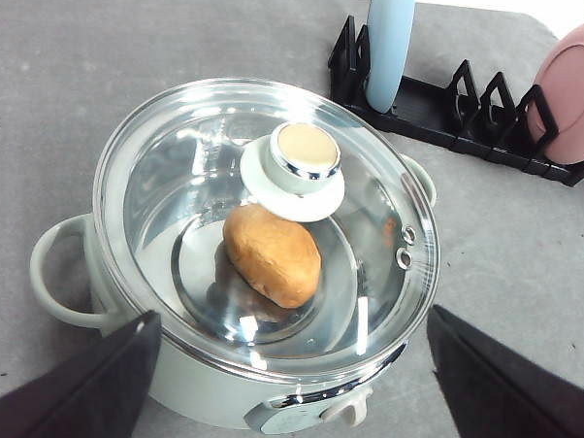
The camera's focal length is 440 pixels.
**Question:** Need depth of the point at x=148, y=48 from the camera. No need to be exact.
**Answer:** 0.57 metres.

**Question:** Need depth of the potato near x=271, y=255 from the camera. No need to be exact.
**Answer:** 0.33 metres.

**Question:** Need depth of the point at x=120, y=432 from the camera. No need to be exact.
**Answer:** 0.10 metres.

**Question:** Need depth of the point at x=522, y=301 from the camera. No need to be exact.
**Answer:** 0.52 metres.

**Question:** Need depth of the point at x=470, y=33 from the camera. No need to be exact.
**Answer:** 0.88 metres.

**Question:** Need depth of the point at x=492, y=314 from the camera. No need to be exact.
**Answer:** 0.49 metres.

